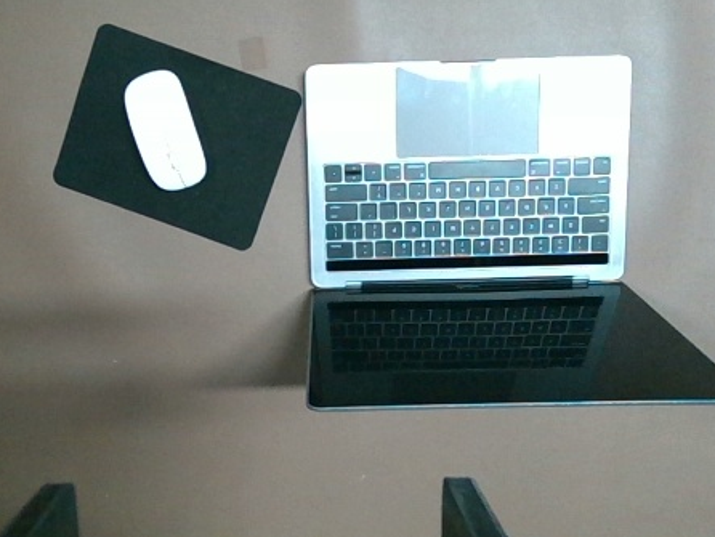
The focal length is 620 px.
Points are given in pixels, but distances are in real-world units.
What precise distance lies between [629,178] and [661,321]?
14.7 centimetres

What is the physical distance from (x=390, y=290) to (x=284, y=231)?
0.386ft

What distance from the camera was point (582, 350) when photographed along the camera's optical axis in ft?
1.646

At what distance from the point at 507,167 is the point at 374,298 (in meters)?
0.177

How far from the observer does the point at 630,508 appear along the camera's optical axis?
66.4cm

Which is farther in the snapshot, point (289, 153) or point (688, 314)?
point (688, 314)

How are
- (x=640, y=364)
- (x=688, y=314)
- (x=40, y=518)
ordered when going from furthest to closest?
1. (x=688, y=314)
2. (x=640, y=364)
3. (x=40, y=518)

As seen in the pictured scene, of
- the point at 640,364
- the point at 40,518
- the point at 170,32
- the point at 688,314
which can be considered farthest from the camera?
the point at 688,314

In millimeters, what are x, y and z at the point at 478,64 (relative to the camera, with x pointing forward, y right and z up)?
(585, 111, 189)

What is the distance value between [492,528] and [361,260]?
0.482 metres

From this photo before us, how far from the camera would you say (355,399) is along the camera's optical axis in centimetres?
42.9

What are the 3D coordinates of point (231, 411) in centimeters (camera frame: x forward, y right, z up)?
(62.6, -12.9, -14.5)

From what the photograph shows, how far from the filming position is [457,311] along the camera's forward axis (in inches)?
22.30

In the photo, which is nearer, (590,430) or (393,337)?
(393,337)

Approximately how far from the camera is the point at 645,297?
633 mm

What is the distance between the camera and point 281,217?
601mm

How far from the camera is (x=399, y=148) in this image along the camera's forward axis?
23.30 inches

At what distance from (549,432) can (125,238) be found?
0.467 meters

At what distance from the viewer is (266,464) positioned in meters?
0.636

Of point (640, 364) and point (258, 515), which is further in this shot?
point (258, 515)

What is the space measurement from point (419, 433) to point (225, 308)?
0.234 m

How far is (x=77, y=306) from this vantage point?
601 millimetres

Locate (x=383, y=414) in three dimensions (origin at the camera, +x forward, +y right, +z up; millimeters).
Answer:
(636, 26, -148)
